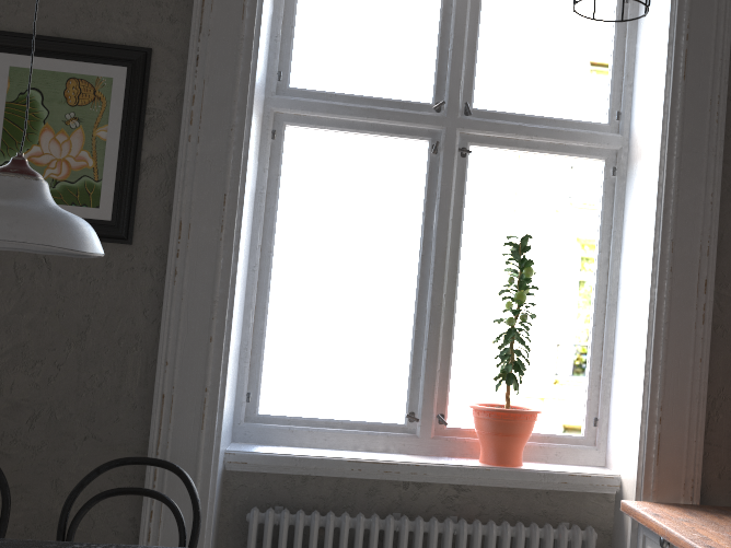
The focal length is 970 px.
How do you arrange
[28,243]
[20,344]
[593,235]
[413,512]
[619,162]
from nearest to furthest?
[28,243] → [20,344] → [413,512] → [619,162] → [593,235]

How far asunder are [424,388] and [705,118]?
1355 mm

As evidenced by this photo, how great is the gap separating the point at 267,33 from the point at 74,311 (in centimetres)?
113

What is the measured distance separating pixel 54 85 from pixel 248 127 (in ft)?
1.96

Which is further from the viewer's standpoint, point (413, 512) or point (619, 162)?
point (619, 162)

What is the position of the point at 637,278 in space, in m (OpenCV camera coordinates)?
(0.94, 0.02, 3.30)

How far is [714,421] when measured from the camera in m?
3.14

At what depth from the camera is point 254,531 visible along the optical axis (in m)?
3.18

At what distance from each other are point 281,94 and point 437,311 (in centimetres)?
96

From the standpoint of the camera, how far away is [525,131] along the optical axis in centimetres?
353

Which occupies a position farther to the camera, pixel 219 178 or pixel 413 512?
pixel 413 512

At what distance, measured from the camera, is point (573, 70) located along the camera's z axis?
7218mm

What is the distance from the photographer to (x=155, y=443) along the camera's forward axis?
304 cm

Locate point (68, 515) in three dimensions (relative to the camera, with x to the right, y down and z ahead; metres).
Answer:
(-0.83, 0.68, 2.83)

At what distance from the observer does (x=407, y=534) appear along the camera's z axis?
319 cm

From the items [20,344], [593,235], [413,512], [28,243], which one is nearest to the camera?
[28,243]

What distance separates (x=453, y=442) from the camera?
3.47m

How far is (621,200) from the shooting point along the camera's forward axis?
11.6ft

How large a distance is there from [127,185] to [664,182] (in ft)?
5.66

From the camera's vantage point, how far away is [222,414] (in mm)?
3079

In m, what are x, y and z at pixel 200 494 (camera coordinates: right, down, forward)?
(-0.50, 0.68, 3.04)

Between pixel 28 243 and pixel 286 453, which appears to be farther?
pixel 286 453

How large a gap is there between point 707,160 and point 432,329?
44.2 inches
